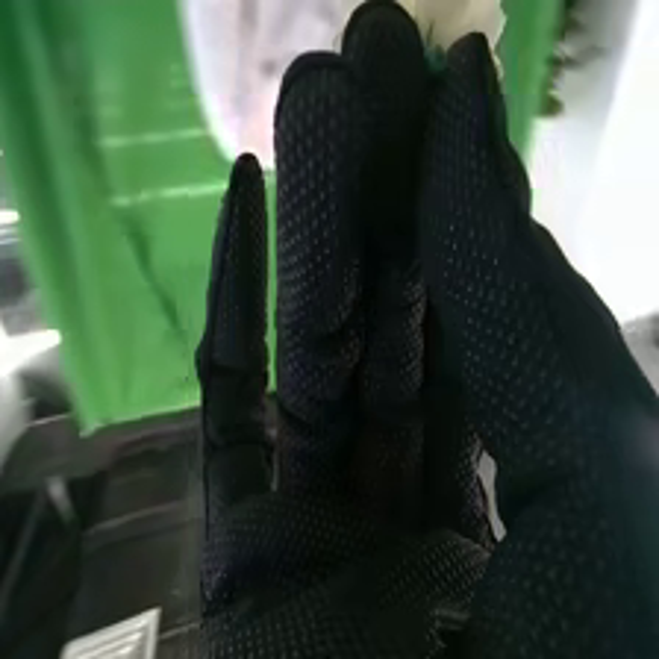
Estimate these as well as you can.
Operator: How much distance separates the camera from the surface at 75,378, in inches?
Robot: 41.5 inches or so.
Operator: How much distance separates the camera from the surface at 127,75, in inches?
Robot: 36.2 inches or so.
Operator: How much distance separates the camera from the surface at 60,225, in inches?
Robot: 37.4 inches or so.
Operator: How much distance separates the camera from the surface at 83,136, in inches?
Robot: 36.3 inches or so.
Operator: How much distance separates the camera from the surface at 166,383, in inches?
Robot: 46.8 inches or so.
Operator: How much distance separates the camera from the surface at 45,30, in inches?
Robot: 33.1 inches or so.
